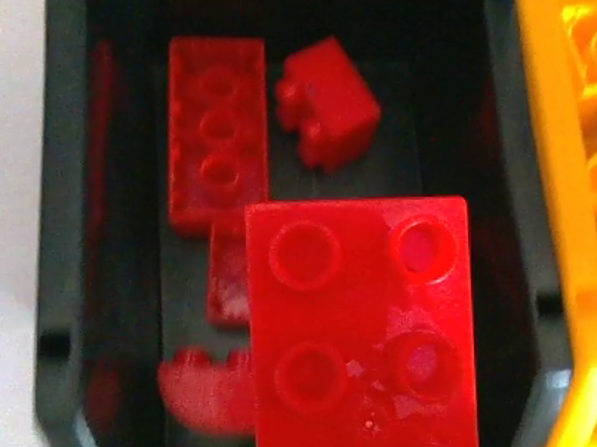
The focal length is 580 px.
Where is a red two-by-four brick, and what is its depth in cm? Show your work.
Pixel: (359, 281)
Edges: (257, 425), (474, 415)
Span in the image = √((474 − 257)² + (425 − 415)²) = 217 px
Physical span ≈ 3.0 cm
Distance from the camera = focal length × physical span / span in the image = 580 × 3.0 / 217 = 8.0 cm
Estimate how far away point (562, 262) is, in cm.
14.2
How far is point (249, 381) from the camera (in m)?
0.17
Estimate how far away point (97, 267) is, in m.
0.14
